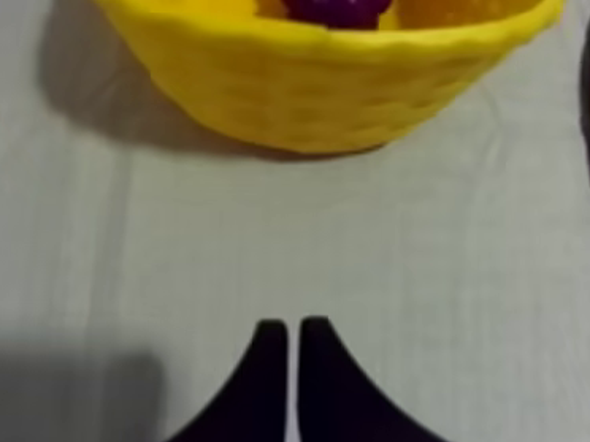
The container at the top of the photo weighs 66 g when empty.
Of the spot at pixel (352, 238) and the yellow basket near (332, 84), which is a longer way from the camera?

the spot at pixel (352, 238)

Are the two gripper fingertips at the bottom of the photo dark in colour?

Yes, they are dark.

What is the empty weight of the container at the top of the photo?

The container weighs 66 g when empty.

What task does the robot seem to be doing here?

Possibly picking from or placing into a container

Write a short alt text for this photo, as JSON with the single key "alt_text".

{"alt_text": "A gripper's dark fingers over a pale surface, with a yellow basket holding a purple object at the top"}

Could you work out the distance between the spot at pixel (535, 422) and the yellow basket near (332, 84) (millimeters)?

185 millimeters

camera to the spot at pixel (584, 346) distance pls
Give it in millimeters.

283 millimeters

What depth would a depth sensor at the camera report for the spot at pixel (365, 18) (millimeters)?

282 millimeters

